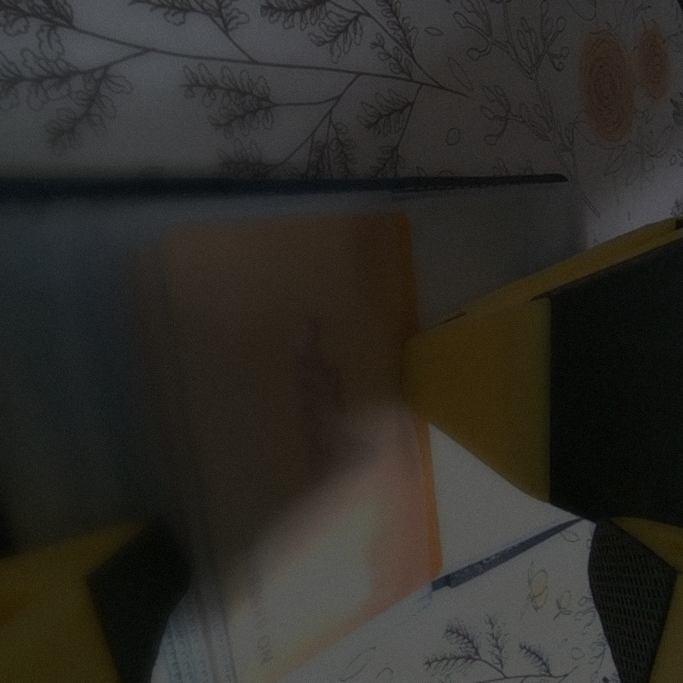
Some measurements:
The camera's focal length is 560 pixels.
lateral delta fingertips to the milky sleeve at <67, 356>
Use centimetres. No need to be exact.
5 to the left
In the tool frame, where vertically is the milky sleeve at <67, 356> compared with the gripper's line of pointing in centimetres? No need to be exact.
3 up
